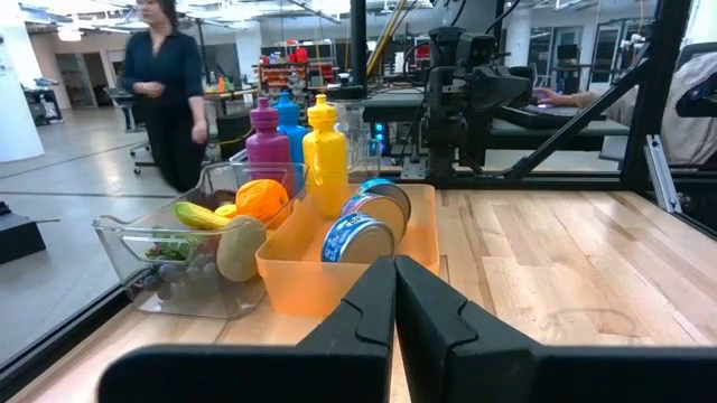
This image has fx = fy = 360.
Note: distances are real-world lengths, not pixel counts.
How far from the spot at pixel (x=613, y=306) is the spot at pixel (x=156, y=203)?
Roughly 11.8ft in a straight line.
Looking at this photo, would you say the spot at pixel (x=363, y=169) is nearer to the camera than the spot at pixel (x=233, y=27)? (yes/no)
yes
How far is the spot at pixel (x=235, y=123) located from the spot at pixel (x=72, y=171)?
Estimated: 6.9ft.
